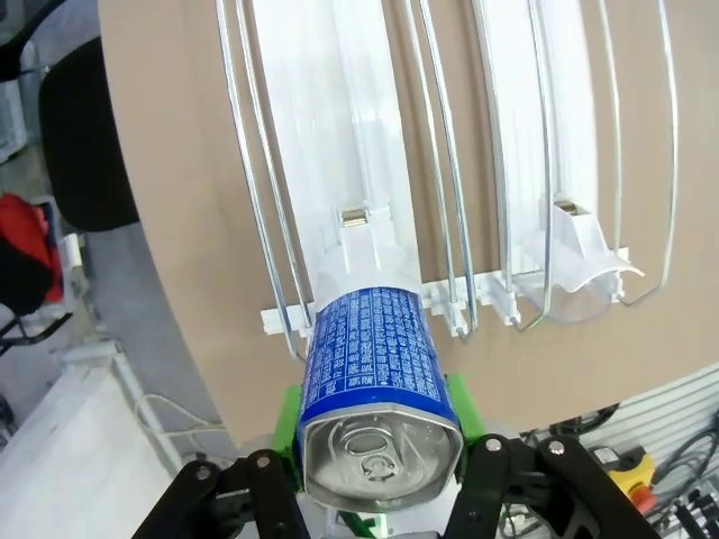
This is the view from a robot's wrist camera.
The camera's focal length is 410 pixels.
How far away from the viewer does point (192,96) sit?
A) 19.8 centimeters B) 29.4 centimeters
A
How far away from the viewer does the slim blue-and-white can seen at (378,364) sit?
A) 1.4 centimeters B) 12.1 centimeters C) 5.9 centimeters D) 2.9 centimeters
B
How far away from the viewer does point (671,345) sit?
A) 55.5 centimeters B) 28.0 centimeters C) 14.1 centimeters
B
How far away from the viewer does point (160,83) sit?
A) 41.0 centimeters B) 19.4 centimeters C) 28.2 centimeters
B
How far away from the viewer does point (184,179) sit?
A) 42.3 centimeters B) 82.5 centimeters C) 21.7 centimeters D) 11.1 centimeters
C
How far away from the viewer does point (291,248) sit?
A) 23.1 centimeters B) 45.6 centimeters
A
